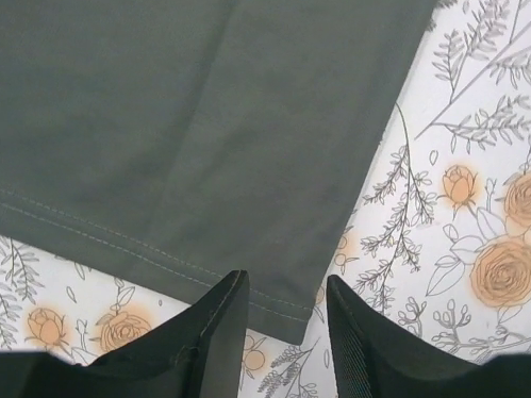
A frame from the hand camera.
The left/right gap between the gripper fingers and the grey cloth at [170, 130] measures 5 cm to the left.
The gripper's remaining advance to be level with the grey cloth is 8 cm.
